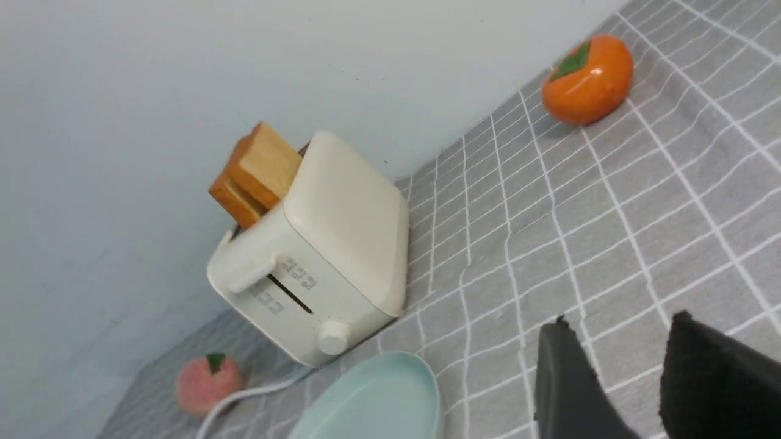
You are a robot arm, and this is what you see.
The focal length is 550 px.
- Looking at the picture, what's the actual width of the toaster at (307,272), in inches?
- 6.1 in.
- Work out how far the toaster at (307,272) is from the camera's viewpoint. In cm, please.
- 50.2 cm.
